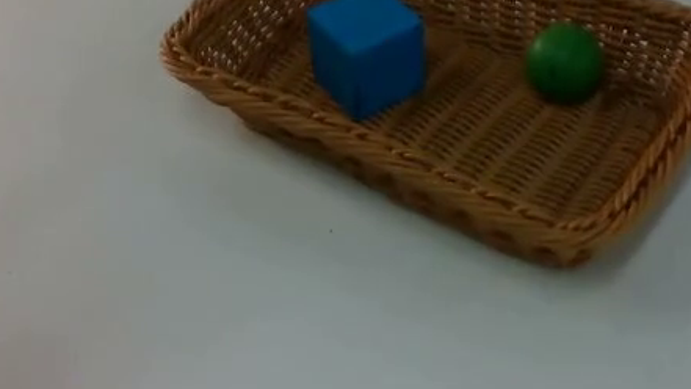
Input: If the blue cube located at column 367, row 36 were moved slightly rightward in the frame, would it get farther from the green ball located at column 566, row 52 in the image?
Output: no
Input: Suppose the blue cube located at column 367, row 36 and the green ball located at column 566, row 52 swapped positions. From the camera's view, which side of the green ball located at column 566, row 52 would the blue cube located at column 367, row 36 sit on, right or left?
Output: right
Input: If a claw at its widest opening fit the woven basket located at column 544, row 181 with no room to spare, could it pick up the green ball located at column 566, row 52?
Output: yes
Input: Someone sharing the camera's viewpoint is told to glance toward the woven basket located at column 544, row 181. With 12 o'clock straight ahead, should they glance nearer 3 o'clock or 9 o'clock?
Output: 3 o'clock
